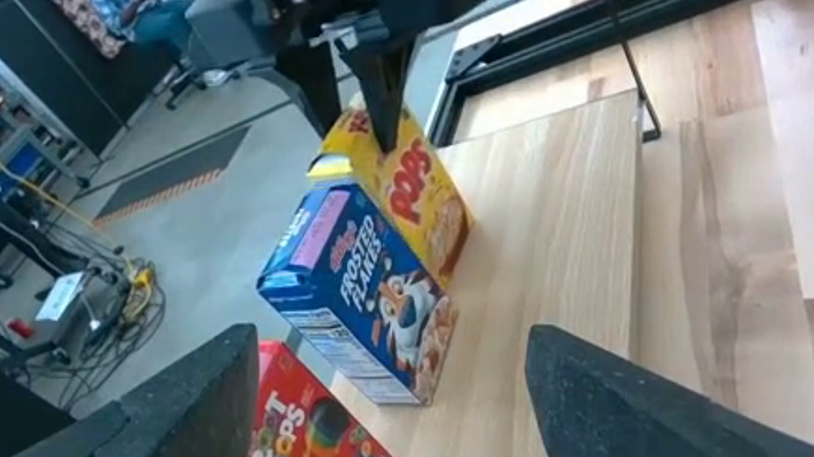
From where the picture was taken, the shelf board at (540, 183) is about 43.4 cm away.
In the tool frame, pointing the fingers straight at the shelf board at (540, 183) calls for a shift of 13.3 cm to the right and 5.2 cm down.
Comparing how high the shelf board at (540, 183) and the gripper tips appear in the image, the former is higher.
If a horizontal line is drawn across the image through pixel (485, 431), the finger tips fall above it.
